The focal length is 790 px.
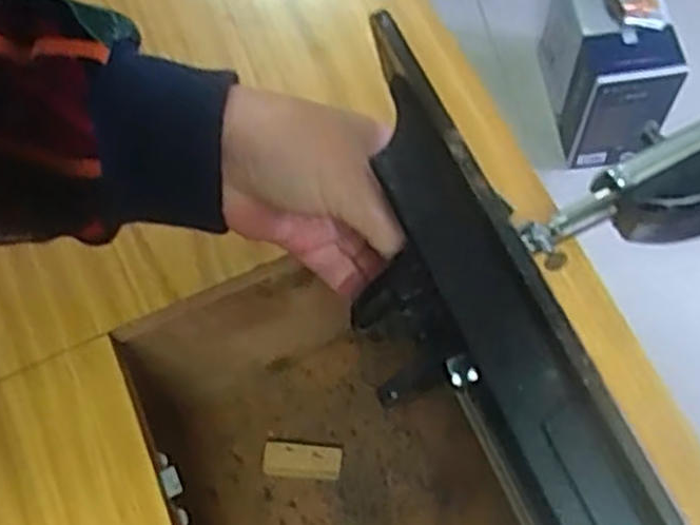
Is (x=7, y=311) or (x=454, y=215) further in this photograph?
(x=7, y=311)

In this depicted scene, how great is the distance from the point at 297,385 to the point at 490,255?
400 millimetres

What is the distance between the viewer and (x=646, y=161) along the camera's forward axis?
320 mm

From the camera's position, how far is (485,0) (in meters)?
1.537

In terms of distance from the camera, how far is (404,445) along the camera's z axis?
61.6 centimetres

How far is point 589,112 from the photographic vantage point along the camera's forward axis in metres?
1.095

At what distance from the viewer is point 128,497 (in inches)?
15.97

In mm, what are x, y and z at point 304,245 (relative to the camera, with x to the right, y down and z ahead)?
(-21, -8, 362)

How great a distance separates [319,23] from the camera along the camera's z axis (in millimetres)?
512

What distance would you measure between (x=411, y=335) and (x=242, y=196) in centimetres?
9.7

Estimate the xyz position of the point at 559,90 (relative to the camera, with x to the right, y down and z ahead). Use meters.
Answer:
(0.330, -0.272, 1.234)

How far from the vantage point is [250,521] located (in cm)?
57.3

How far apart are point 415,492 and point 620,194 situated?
1.126 feet

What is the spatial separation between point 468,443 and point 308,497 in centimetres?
13.0

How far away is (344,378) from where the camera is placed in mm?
633

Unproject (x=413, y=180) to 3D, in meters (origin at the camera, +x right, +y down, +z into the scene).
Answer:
(0.023, -0.029, 0.280)

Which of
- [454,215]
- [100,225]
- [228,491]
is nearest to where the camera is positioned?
[454,215]

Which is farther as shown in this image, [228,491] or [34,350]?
[228,491]

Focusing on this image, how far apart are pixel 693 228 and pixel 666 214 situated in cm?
2.7

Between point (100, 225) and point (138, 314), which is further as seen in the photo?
point (138, 314)

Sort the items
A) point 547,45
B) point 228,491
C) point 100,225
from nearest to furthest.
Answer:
point 100,225 < point 228,491 < point 547,45

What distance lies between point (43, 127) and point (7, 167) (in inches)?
0.82

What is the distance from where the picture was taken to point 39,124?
289 mm
